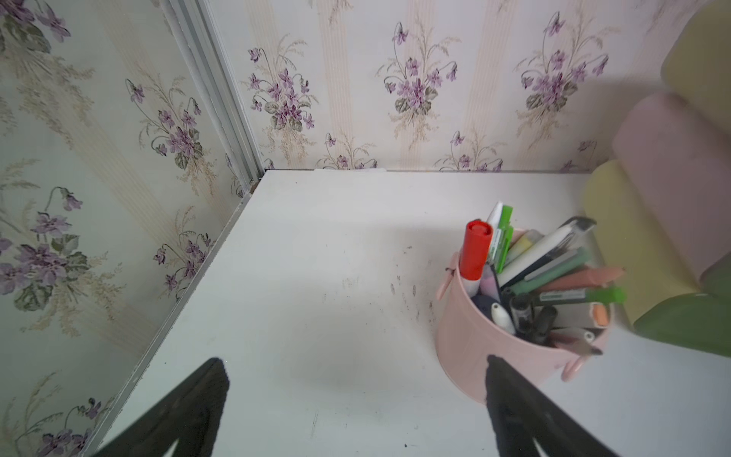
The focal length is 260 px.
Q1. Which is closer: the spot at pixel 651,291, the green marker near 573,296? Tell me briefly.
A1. That would be the green marker near 573,296.

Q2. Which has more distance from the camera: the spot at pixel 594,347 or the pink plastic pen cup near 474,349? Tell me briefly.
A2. Farther: the pink plastic pen cup near 474,349

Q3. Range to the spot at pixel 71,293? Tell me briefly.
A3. Maybe 0.25 metres.

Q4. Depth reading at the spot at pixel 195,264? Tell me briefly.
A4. Looks like 0.39 metres.

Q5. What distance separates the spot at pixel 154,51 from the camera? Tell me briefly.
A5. Looks like 0.32 metres.

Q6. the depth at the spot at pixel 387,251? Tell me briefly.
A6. The depth is 0.35 metres.

